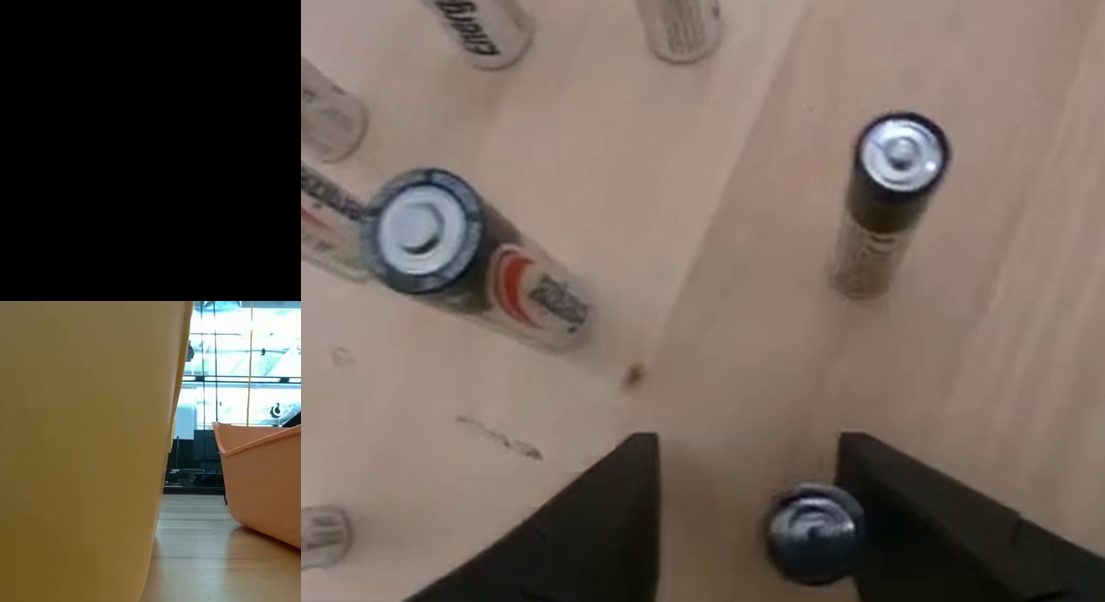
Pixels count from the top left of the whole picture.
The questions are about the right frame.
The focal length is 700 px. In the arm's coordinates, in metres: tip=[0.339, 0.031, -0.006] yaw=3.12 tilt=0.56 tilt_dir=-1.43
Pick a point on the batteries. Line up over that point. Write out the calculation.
Batteries: at (473, 261)
Where the gripper would land: (755, 472)
Error right in the image ≈ -0.029 m
Error up in the image ≈ 0.021 m
Image right, in the arm's axes = (cos(yaw), sin(yaw)) = (cos(3.12), sin(3.12)) = (-1.000, 0.022)
Image up, in the arm's axes = (-sin(yaw), cos(yaw)) = (-0.022, -1.000)
Move = error right · image right + error up · image up = -0.029 · (-1.000, 0.022) + 0.021 · (-0.022, -1.000) = (0.029, -0.022) m
Goal = tip + move = (0.339, 0.031) + (0.029, -0.022) = (0.368, 0.009) m
Length of the move = √(0.029² + (-0.022)²) = 0.036 m
Already lined up (within 0.02 m)? 0.036 ≥ 0.02, so no
